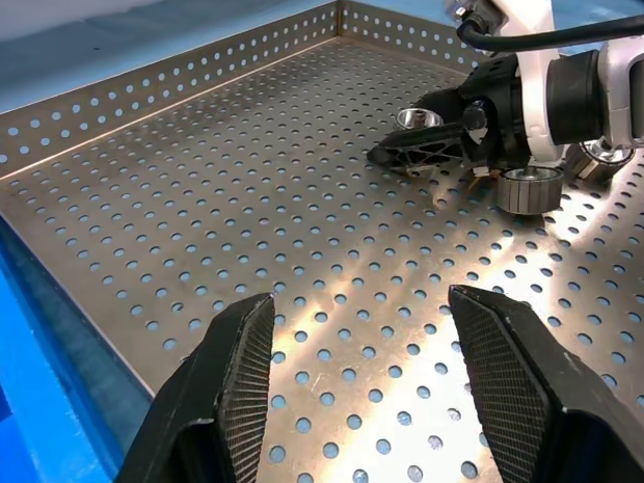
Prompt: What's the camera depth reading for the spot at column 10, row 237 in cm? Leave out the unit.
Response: 26.1

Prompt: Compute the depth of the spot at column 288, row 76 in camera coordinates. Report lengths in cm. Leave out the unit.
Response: 41.6

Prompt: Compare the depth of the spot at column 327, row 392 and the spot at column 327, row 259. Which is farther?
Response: spot at column 327, row 259

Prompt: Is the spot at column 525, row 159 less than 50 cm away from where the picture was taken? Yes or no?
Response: Yes.

